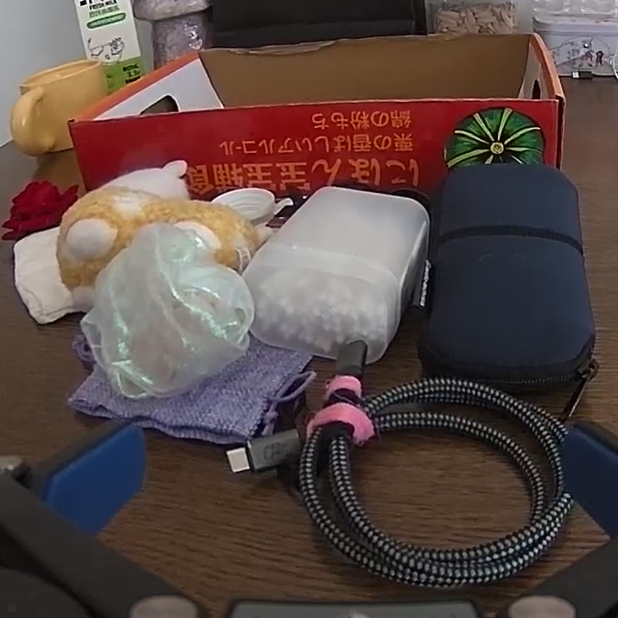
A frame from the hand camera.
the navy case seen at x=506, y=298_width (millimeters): 67
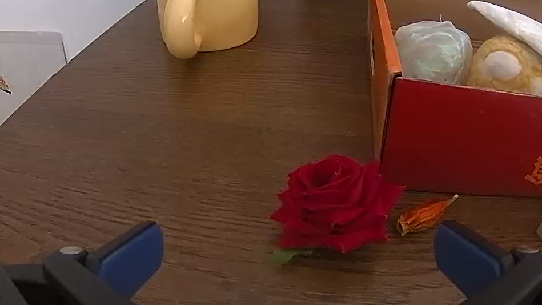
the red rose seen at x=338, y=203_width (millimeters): 51
